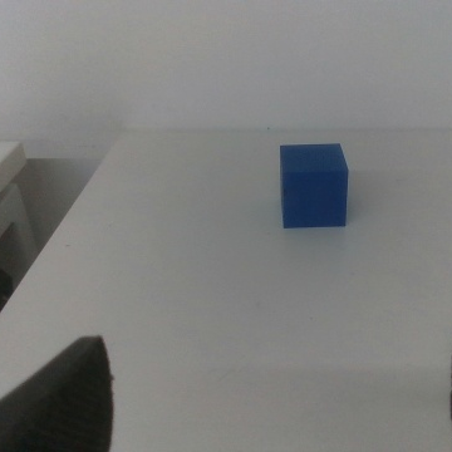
A gripper closing on the blue cube needs an opening of about 5.0 cm.
